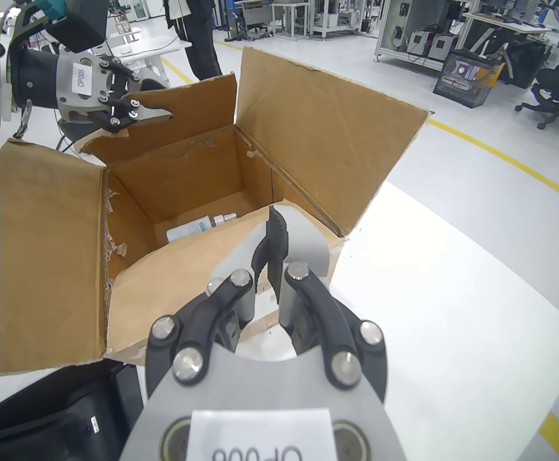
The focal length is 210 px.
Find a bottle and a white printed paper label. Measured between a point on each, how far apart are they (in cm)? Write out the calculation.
Bottle: at (197, 226), depth: about 38.9 cm
White printed paper label: at (290, 434), depth: about 4.4 cm
Difference across the image: about 14.4 cm
Depth difference = 38.9 - 4.4 = 34.5 cm
Distance = sqrt(difference across the image^2 + depth difference^2) = sqrt(14.4^2 + 34.5^2) = 37.4 cm
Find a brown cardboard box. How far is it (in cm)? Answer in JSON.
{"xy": [315, 139], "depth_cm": 22.1}
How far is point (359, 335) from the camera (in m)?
0.07
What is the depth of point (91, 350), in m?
0.15
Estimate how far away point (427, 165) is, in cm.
137.0
